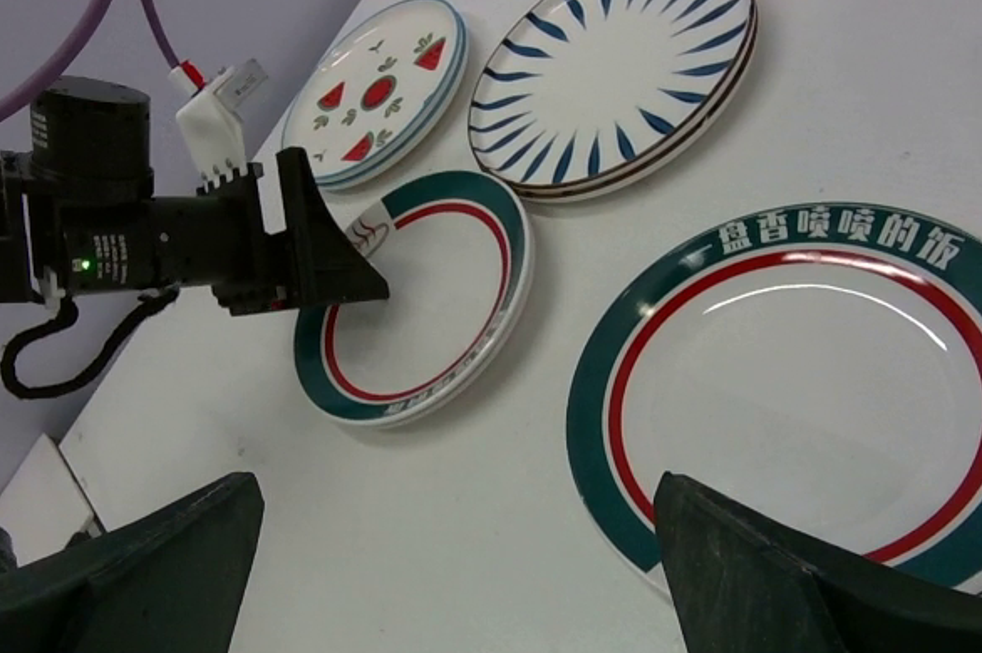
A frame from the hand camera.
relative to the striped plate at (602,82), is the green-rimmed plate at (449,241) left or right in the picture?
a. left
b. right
a
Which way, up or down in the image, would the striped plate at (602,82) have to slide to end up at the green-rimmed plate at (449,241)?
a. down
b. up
a
